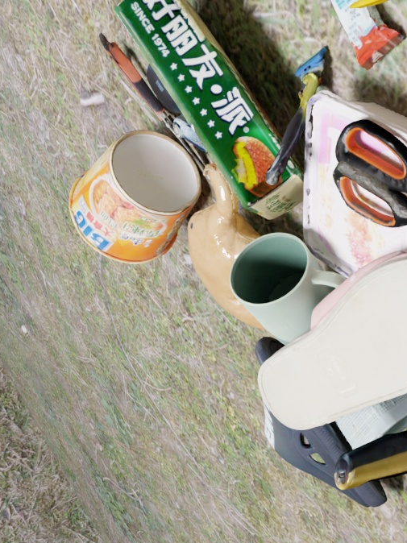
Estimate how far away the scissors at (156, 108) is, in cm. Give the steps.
Opposite edges: (102, 33), (207, 163)
True span across the line of sight ~ 20.1 cm
Apparent span = sqrt((207 - 102)**2 + (163 - 33)**2) = 167 px
Focal length ~ 740 px
Distance from the camera = focal length * true span / apparent span = 740 * 20.1 / 167 = 89.1 cm
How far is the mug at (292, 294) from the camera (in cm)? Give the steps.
Opposite edges: (233, 262), (309, 328)
True span across the line of sight ~ 10.0 cm
Apparent span = sqrt((309 - 233)**2 + (328 - 262)**2) = 101 px
Distance from the camera = focal length * true span / apparent span = 740 * 10.0 / 101 = 73.3 cm
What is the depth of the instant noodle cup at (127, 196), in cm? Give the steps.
Opposite edges: (185, 148), (89, 246)
True span across the line of sight ~ 17.4 cm
Apparent span = sqrt((185 - 89)**2 + (246 - 148)**2) = 137 px
Distance from the camera = focal length * true span / apparent span = 740 * 17.4 / 137 = 94.0 cm
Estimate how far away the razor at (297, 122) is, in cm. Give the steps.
Opposite edges: (316, 52), (273, 185)
True span across the line of sight ~ 12.6 cm
Apparent span = sqrt((316 - 273)**2 + (185 - 52)**2) = 140 px
Distance from the camera = focal length * true span / apparent span = 740 * 12.6 / 140 = 66.6 cm
